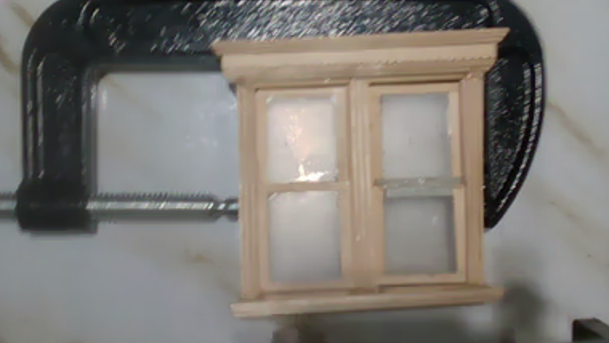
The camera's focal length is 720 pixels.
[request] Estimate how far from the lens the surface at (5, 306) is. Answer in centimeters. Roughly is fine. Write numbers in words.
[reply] Forty-two centimetres.
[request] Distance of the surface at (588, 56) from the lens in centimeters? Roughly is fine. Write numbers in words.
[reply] Forty-three centimetres.
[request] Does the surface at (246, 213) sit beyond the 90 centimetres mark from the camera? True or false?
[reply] False.
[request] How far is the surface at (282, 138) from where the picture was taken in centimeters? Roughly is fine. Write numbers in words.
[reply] Forty-one centimetres.
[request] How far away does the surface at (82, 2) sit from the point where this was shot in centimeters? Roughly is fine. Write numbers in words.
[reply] Forty-one centimetres.
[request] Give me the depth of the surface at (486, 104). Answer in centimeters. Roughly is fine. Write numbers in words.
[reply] Forty-one centimetres.
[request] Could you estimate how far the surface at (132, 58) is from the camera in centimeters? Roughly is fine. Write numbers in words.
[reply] Forty-one centimetres.
